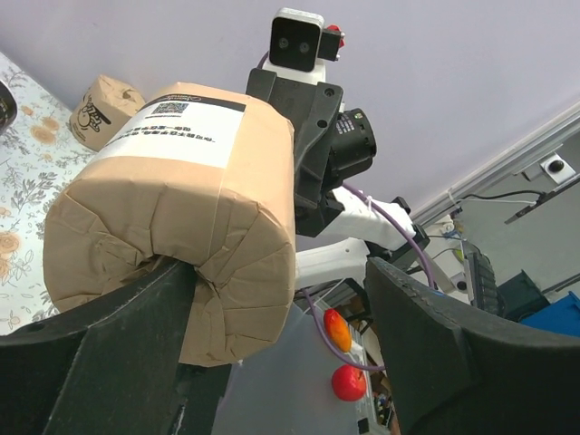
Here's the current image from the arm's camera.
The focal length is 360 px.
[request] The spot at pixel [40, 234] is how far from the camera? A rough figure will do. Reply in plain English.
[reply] Relative to the camera, the spot at pixel [40, 234] sits at a depth of 49 centimeters.
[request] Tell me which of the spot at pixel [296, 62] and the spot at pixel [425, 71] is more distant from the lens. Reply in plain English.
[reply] In terms of distance to the camera, between the spot at pixel [296, 62] and the spot at pixel [425, 71] the larger belongs to the spot at pixel [425, 71].
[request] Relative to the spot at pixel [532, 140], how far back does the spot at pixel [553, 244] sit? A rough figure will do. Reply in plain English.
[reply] The depth of the spot at pixel [553, 244] exceeds that of the spot at pixel [532, 140] by 191 centimeters.
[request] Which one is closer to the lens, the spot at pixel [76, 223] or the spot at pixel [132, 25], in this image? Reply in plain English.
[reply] Looking at the spot at pixel [76, 223] and the spot at pixel [132, 25], the camera sits closer to the spot at pixel [76, 223].
